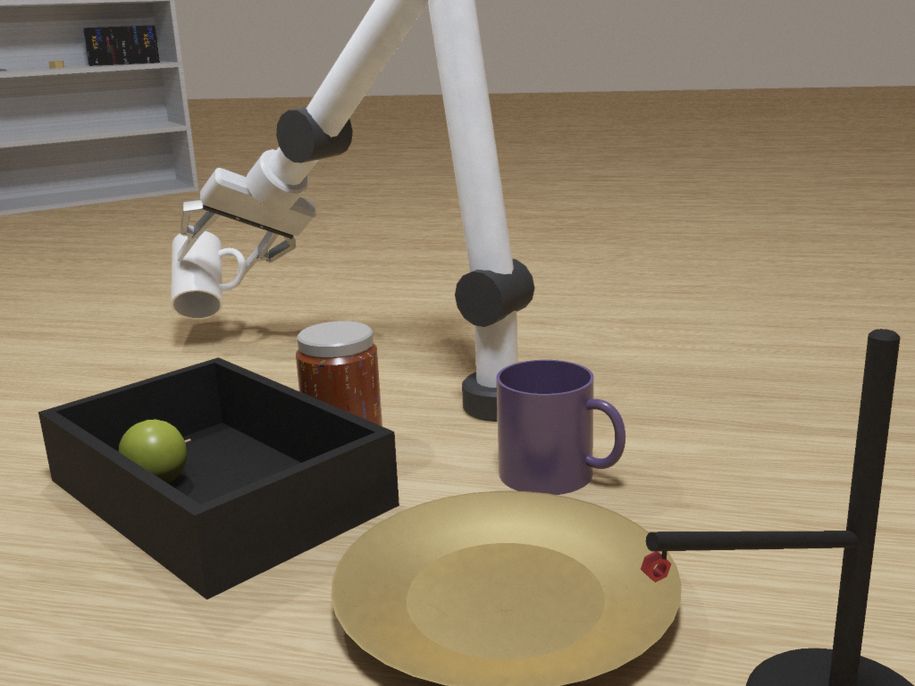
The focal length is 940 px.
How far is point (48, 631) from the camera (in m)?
0.707
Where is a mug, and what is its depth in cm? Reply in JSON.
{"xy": [201, 277], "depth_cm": 126.0}
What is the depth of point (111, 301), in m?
1.550
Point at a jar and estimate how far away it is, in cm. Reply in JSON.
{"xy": [340, 367], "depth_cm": 92.6}
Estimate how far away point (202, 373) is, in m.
1.024
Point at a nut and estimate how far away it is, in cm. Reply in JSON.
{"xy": [659, 569], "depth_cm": 48.5}
